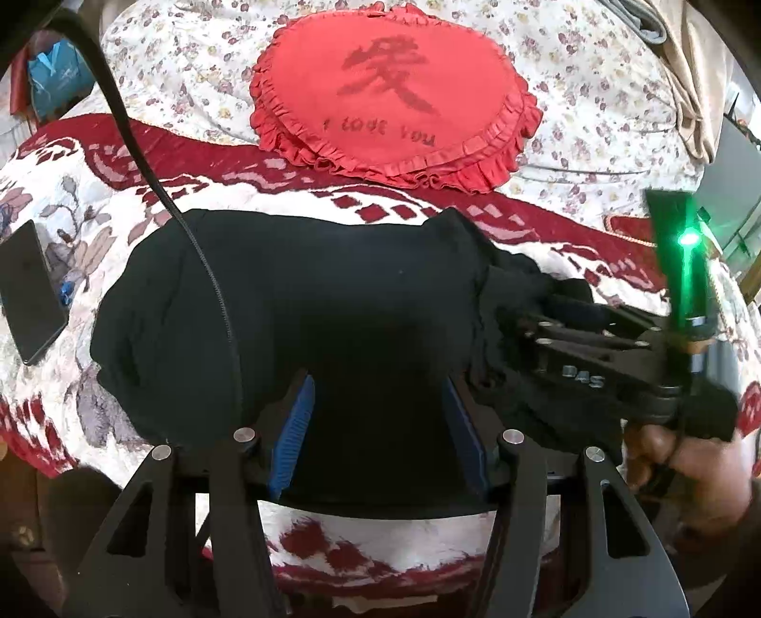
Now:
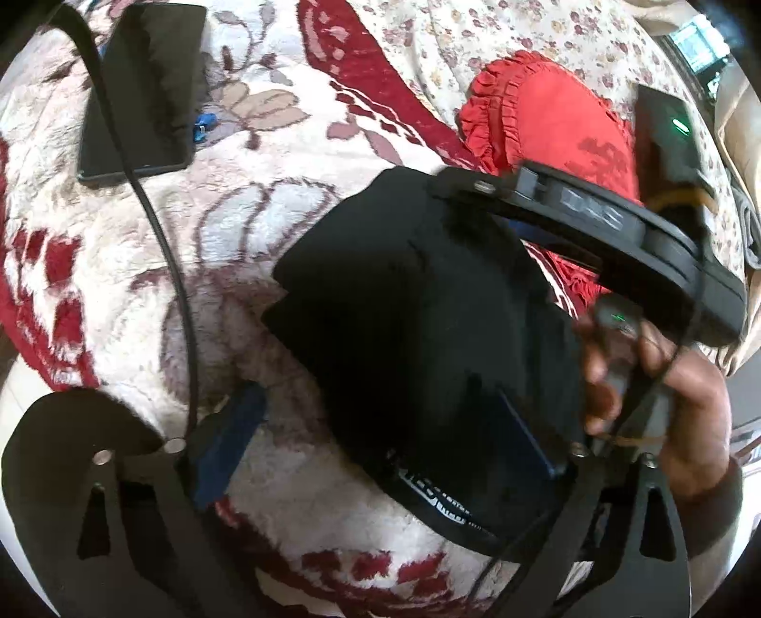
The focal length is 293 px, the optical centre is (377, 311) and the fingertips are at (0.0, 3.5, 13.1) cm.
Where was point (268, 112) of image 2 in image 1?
[95, 255]
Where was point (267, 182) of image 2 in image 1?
[96, 305]
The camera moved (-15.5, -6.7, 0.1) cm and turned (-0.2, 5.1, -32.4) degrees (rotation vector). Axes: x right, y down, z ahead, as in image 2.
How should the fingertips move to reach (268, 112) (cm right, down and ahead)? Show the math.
Match in image 1: (95, 255)
Lens distortion: too large to triangulate
Depth: about 17.0 cm
Right of the camera: about -8.0 cm
Down from the camera: about -14.8 cm
Offset = (right, down, depth) - fingertips = (-8.0, -14.8, 17.0) - (0.0, 3.5, 13.1) = (-8.0, -18.3, 3.9) cm
Would closing now pinch that exact spot? no
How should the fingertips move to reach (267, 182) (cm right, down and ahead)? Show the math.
Match in image 1: (96, 305)
Lens distortion: too large to triangulate
Depth: about 14.1 cm
Right of the camera: about -6.0 cm
Down from the camera: about -7.1 cm
Offset = (right, down, depth) - fingertips = (-6.0, -7.1, 14.1) - (0.0, 3.5, 13.1) = (-6.0, -10.6, 1.0) cm
Would closing now pinch that exact spot? no
